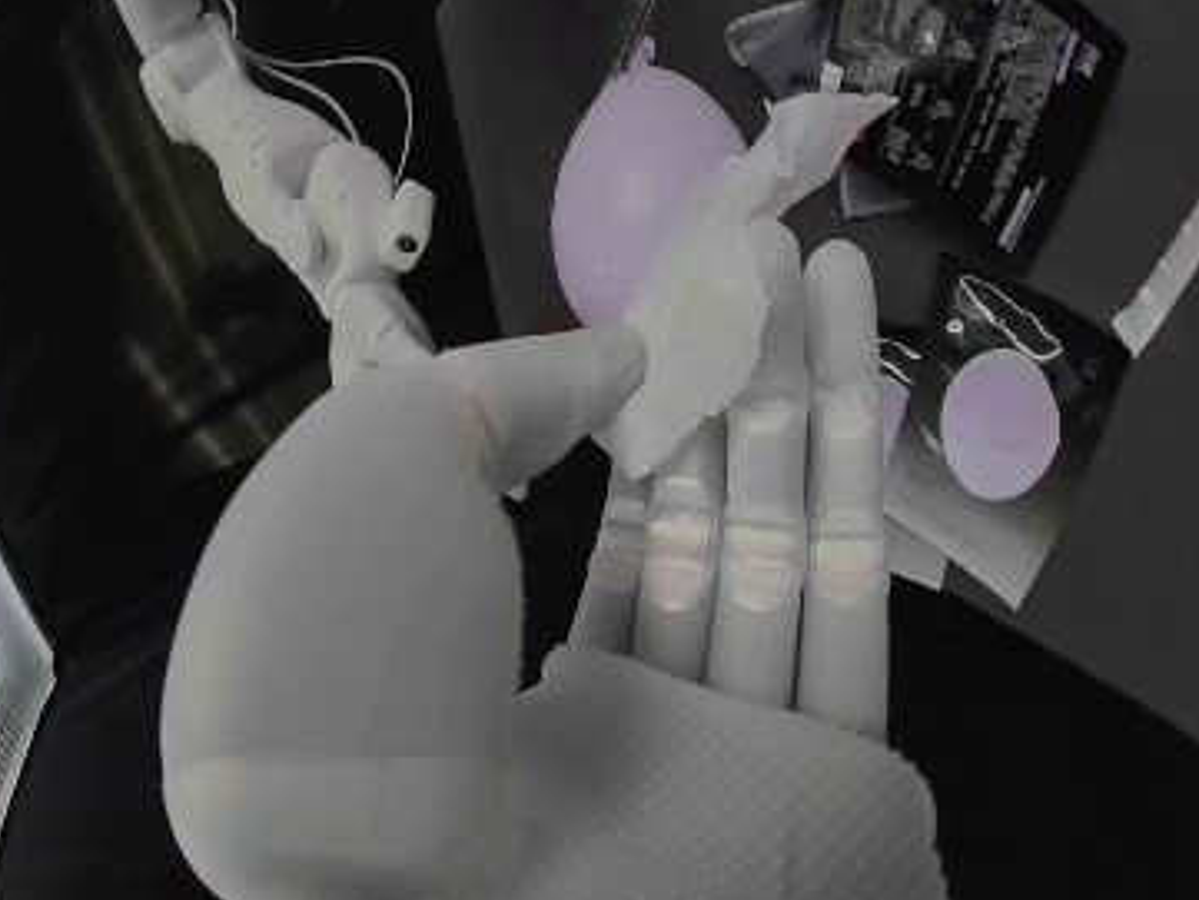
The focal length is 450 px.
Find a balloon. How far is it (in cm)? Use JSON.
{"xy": [632, 190], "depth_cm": 25.2}
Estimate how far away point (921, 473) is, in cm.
25.5
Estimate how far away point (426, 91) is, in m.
1.121
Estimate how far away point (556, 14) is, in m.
0.425
